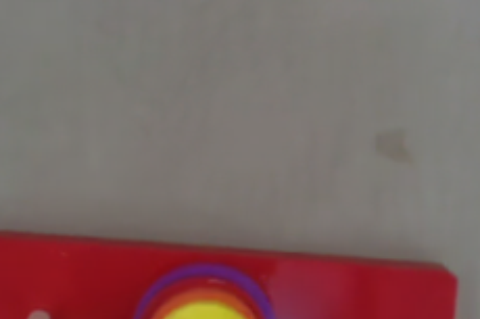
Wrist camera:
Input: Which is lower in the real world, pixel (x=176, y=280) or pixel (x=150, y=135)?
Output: pixel (x=150, y=135)
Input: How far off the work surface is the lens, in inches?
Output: 14
